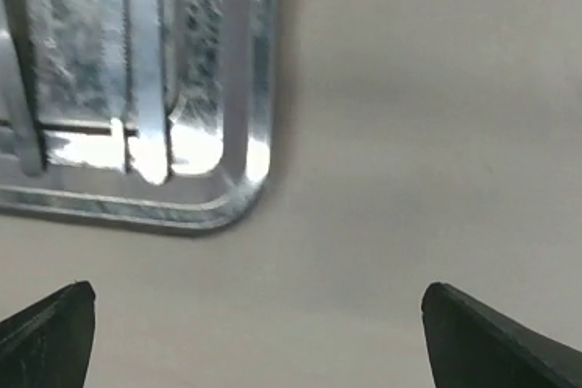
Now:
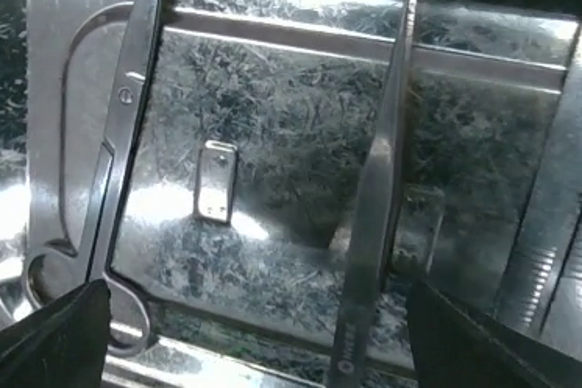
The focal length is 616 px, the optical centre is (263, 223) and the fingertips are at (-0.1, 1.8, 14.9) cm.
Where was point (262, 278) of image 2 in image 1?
out of view
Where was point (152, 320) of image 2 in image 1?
out of view
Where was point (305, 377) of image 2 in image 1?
[4, 151]
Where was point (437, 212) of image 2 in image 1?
out of view
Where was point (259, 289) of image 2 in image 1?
out of view
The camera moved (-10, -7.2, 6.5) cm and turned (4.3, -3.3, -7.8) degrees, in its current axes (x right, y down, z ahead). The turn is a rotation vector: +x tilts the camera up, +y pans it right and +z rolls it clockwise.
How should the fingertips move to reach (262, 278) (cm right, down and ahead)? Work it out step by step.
In image 1: out of view, so can't triangulate
Estimated depth ≈ 18.6 cm
Right of the camera = (x − centre x) × depth / focal length = (262 − 263) × 18.6 / 616 = 0.0 cm
Down from the camera = (y − centre y) × depth / focal length = (278 − 223) × 18.6 / 616 = 1.7 cm
Offset = (right, down, depth) − fingertips = (0.0, 1.7, 18.6) − (-0.1, 1.8, 14.9) = (0.1, -0.1, 3.7) cm
If I closed now, would that point be between the fingertips? no
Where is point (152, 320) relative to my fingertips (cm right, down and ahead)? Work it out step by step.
In image 1: out of view, so can't triangulate
Estimated depth ≈ 20.4 cm
Right of the camera = (x − centre x) × depth / focal length = (152 − 263) × 20.4 / 616 = -3.7 cm
Down from the camera = (y − centre y) × depth / focal length = (320 − 223) × 20.4 / 616 = 3.2 cm
Offset = (right, down, depth) − fingertips = (-3.7, 3.2, 20.4) − (-0.1, 1.8, 14.9) = (-3.6, 1.4, 5.5) cm
If I closed now, would that point be between the fingertips? no
